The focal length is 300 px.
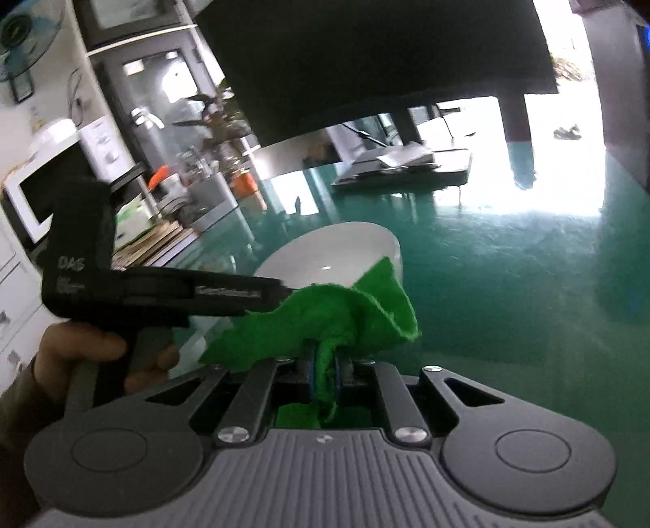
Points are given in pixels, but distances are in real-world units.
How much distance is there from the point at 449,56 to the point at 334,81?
0.596 feet

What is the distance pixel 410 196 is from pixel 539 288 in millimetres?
230

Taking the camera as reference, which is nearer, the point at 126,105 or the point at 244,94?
the point at 244,94

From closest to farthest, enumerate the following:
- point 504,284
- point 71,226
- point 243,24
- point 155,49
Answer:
point 71,226, point 504,284, point 243,24, point 155,49

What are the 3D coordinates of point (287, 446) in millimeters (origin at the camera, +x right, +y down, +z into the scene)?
(-7, 33, 53)

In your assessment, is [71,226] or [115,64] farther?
[115,64]

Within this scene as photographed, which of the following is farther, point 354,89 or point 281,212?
point 281,212

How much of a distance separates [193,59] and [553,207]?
1580 millimetres

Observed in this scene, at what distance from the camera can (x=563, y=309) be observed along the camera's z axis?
0.519ft

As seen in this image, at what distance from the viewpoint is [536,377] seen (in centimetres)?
13.5

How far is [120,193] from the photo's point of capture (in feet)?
3.589

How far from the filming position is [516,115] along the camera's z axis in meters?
0.486

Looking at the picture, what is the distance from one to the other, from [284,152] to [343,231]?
1867 millimetres

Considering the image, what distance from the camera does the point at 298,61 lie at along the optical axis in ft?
1.298

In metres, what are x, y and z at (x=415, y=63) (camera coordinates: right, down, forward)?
(0.128, -0.288, 0.324)

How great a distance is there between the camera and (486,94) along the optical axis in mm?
303

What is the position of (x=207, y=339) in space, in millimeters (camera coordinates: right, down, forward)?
(-115, 64, 288)

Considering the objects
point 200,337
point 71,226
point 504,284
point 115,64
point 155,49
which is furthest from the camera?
point 155,49

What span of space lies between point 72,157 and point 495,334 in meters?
1.161

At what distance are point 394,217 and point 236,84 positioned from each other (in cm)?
40.8

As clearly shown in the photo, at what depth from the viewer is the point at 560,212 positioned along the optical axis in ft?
0.767

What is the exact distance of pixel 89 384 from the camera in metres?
0.130

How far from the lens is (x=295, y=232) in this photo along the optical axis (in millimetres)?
414
